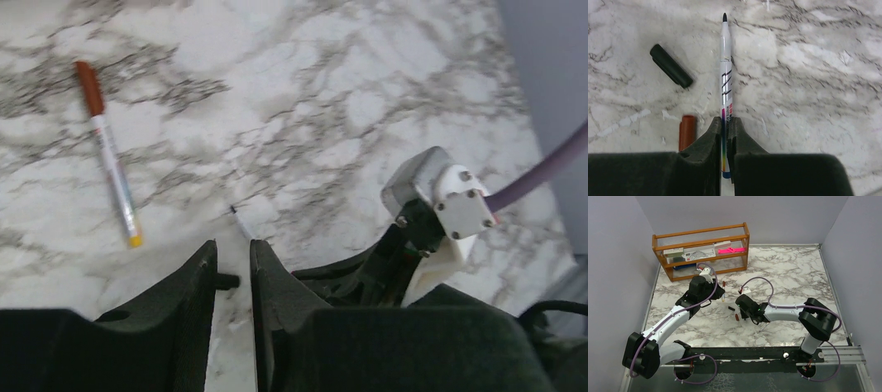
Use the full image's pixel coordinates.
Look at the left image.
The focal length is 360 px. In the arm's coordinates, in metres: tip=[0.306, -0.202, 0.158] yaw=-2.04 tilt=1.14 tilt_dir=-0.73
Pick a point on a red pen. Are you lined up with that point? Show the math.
Red pen: at (111, 157)
Going straight down, the gripper lands at: (148, 260)
Error right in the picture ~ -0.033 m
Error up in the picture ~ 0.073 m
Picture right, in the arm's axes = (cos(yaw), sin(yaw)) = (cos(-2.04), sin(-2.04)) = (-0.452, -0.892)
Picture up, in the arm's axes = (-sin(yaw), cos(yaw)) = (0.892, -0.452)
Move = error right * picture right + error up * picture up = -0.033 * (-0.452, -0.892) + 0.073 * (0.892, -0.452) = (0.080, -0.004) m
Goal = tip + move = (0.306, -0.202) + (0.080, -0.004) = (0.386, -0.206) m
Distance to move = sqrt(0.080**2 + (-0.004)**2) = 0.080 m
Lined up (within 0.02 m)? 0.080 >= 0.02, so no
